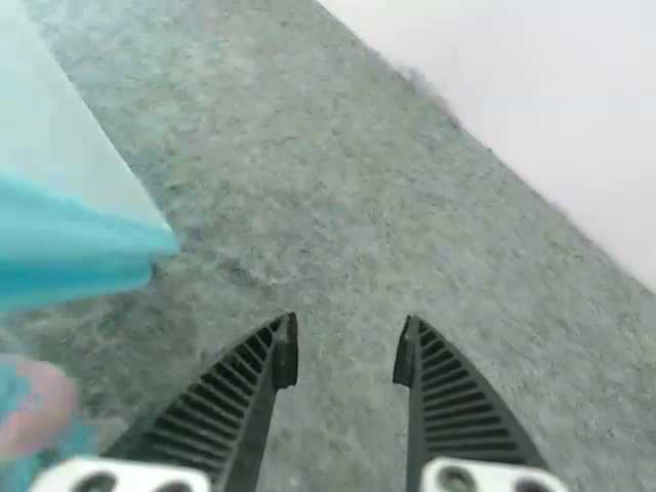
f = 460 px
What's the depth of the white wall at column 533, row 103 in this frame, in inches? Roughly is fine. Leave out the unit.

13

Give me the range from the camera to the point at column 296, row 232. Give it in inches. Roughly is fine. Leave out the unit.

11

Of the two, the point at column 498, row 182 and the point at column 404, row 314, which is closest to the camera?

point at column 404, row 314

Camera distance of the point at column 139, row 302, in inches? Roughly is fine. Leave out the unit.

9

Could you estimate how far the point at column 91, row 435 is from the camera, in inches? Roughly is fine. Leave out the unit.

7

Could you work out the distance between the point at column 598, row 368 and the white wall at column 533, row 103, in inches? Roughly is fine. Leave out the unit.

7

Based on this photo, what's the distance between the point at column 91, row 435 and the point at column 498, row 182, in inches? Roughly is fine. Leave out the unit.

12

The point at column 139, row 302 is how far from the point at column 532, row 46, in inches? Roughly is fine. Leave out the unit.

12

